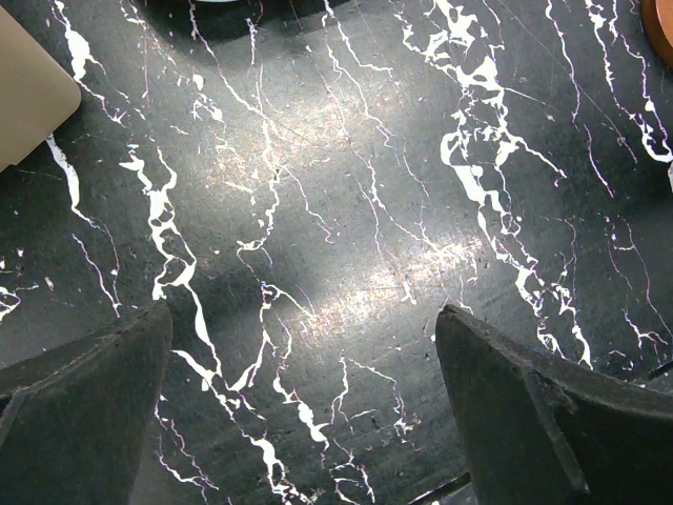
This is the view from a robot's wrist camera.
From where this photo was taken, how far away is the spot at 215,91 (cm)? approximately 26.8 centimetres
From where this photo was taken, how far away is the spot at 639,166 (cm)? approximately 32.7 centimetres
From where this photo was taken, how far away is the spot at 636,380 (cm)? approximately 33.7 centimetres
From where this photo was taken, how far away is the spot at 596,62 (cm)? approximately 31.6 centimetres
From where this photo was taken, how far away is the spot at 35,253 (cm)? approximately 25.2 centimetres
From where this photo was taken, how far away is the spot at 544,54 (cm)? approximately 30.8 centimetres
